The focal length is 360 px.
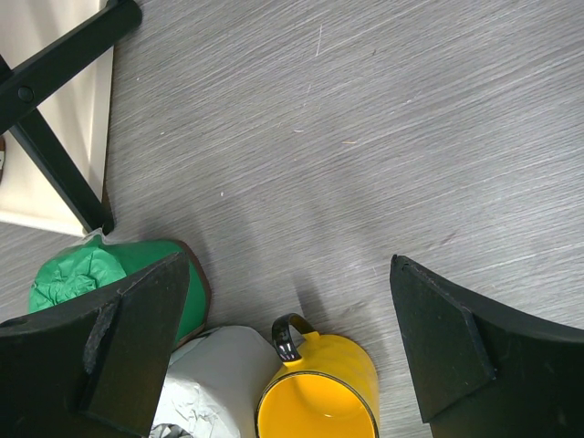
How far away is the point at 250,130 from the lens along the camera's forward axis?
0.335 meters

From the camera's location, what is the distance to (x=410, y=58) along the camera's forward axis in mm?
295

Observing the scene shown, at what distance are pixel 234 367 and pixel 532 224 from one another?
10.04 inches

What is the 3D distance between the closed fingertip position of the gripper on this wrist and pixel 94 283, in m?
0.171

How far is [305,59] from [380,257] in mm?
187

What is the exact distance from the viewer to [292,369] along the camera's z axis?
0.254 metres

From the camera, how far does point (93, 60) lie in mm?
343

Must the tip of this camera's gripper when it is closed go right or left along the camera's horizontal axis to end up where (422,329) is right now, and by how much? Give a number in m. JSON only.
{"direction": "right", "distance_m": 0.043}

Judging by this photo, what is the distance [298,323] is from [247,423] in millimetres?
82

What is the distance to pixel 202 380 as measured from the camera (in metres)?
0.241

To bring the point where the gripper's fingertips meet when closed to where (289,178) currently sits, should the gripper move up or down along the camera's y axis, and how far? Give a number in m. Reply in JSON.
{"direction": "up", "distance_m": 0.055}

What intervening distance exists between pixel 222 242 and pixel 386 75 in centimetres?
21.2

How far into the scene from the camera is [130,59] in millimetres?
363

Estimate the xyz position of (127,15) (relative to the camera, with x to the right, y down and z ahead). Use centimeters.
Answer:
(-15.9, -19.4, 33.8)

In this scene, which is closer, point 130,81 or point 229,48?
point 229,48

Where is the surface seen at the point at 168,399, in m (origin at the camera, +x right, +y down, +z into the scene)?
(-0.086, 0.125, 0.245)

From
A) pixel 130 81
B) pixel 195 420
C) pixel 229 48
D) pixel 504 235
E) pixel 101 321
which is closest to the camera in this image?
pixel 101 321

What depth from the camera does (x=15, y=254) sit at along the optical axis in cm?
42.1

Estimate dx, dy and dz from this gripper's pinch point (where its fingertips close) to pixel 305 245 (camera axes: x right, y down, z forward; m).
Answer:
(0.014, 0.006, 0.178)

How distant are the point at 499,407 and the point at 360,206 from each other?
0.810 feet

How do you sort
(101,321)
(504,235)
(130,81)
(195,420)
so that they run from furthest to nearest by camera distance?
(130,81) > (504,235) > (195,420) > (101,321)

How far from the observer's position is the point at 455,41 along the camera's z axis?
28.5 cm

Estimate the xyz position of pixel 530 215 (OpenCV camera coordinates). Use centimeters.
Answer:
(18.6, -0.2, 27.8)

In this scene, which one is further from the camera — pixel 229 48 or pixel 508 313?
pixel 229 48

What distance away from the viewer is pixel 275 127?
1.077 feet

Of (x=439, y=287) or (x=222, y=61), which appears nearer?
(x=439, y=287)
